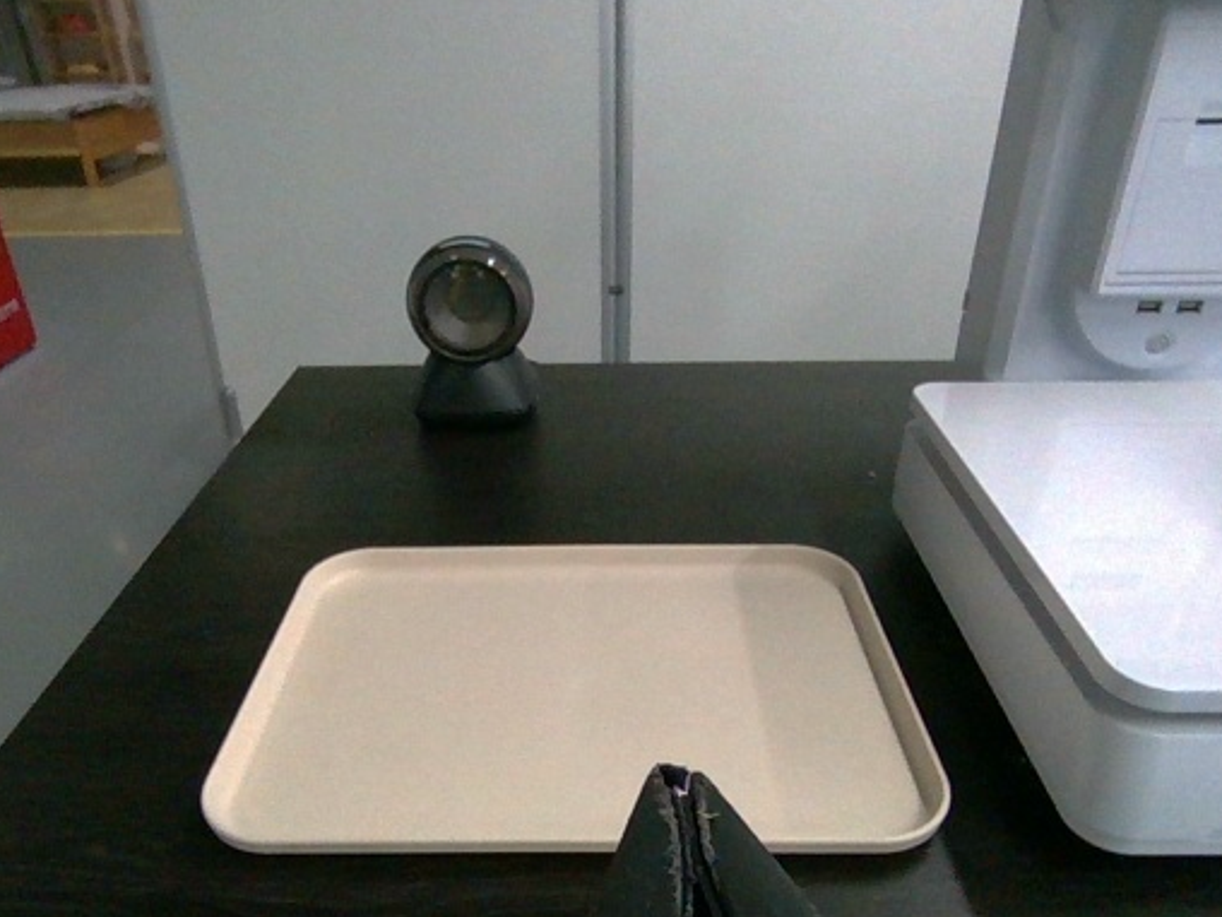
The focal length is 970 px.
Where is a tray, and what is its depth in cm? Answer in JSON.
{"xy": [451, 699], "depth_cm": 46.1}
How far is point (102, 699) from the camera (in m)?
0.46
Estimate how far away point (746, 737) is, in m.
0.43
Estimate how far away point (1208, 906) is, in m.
0.35
